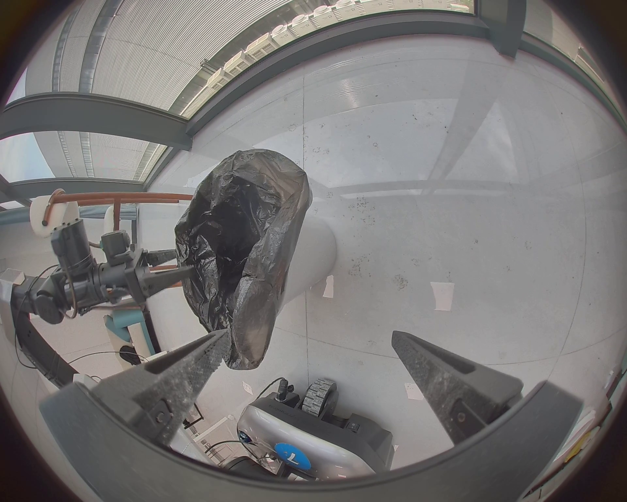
The z-distance from the camera to the spot at pixel column 206, row 169 is 66.9 centimeters.
The z-distance from the camera to the spot at pixel column 306, row 308 is 47.5 centimeters.
The z-distance from the camera to the spot at pixel column 380, row 352 is 38.2 centimeters.
The z-distance from the camera to the spot at pixel column 375, row 365 is 38.9 centimeters.
The z-distance from the camera to the spot at pixel column 460, row 224 is 27.7 centimeters.
The z-distance from the camera to the spot at pixel column 266, row 116 is 47.7 centimeters.
The estimated distance from the spot at pixel column 380, row 352 to the spot at pixel column 266, row 116 is 80.8 centimeters.
The depth of the spot at pixel column 361, row 399 is 41.2 centimeters.
